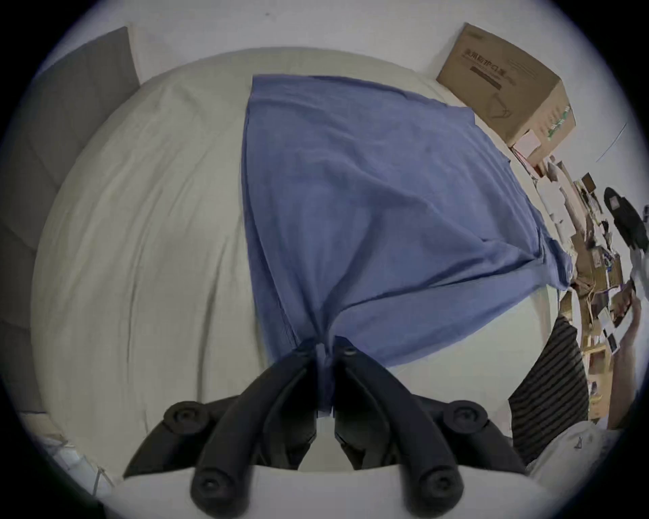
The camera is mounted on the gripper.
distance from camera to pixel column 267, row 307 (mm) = 140
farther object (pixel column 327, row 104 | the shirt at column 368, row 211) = pixel column 327, row 104
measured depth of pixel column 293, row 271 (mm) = 149
